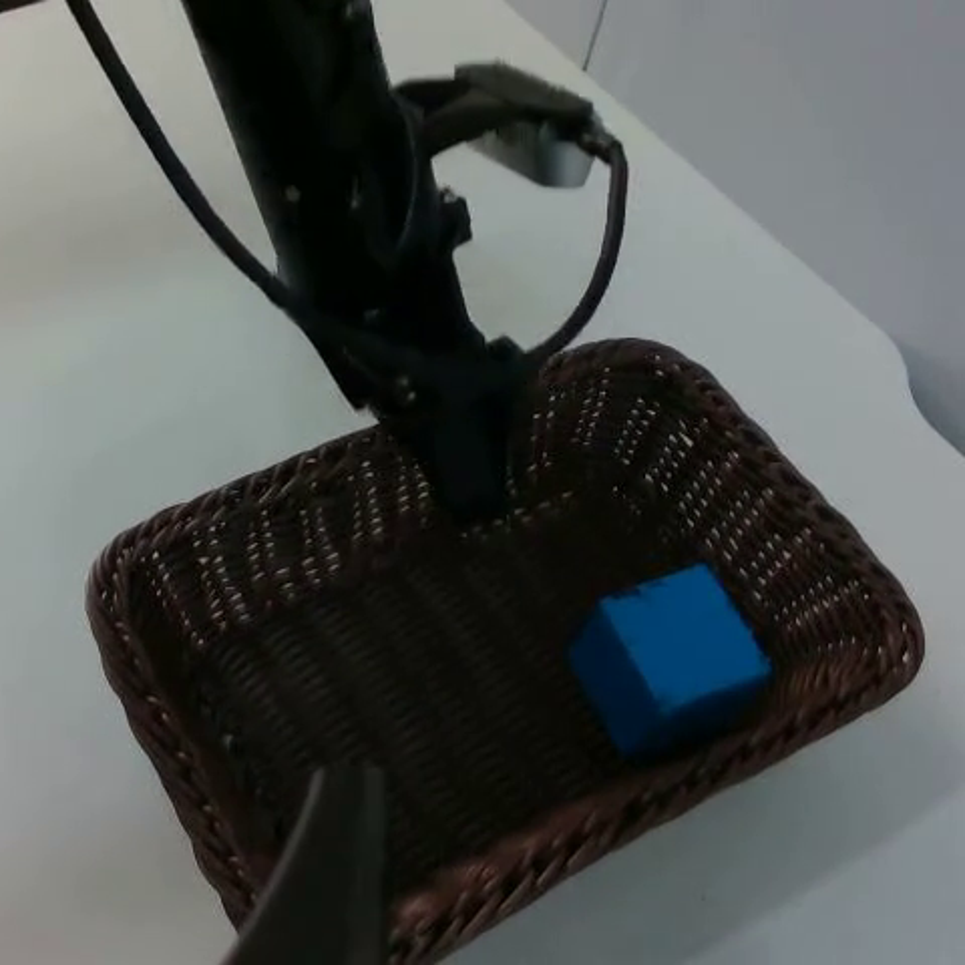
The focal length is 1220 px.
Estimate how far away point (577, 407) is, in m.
0.560
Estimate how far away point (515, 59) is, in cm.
79.0
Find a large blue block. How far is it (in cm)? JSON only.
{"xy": [668, 662], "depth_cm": 46.6}
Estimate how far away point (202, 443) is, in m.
0.591
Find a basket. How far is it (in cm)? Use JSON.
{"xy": [296, 622], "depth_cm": 52.6}
